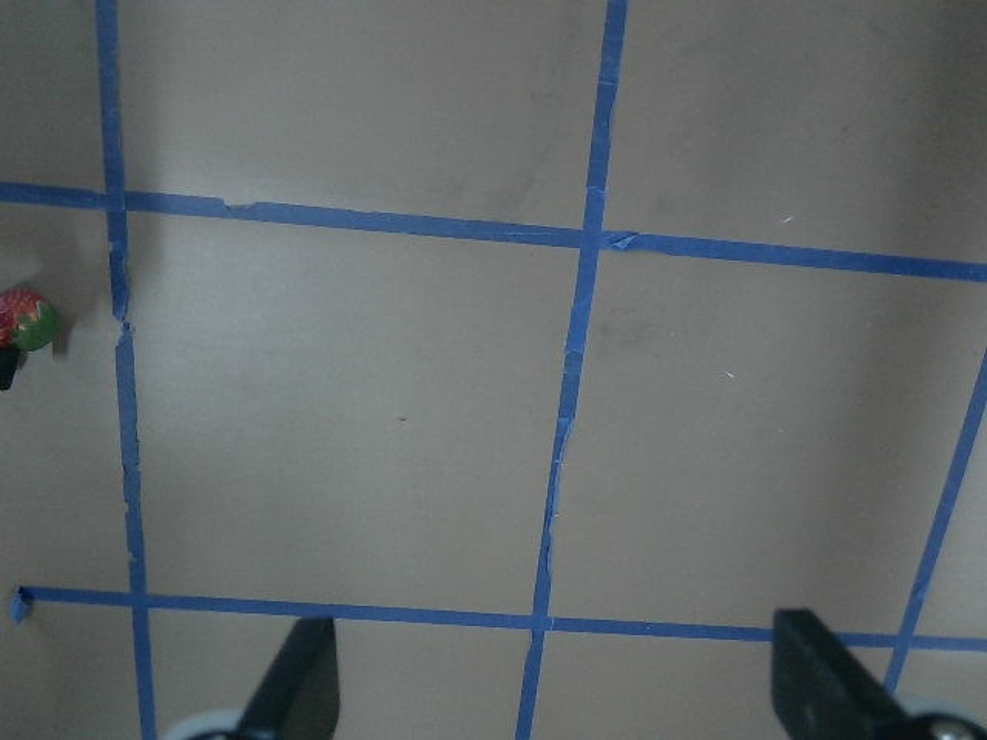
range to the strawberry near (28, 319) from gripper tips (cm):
32.1
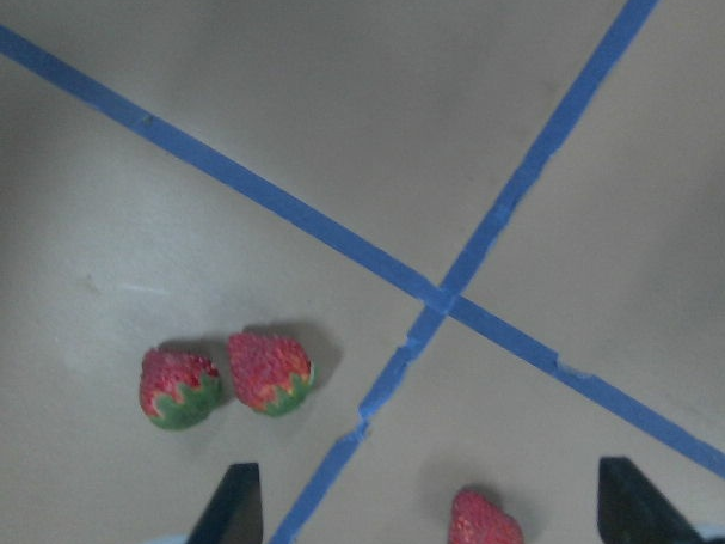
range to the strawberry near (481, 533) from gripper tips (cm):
8.3
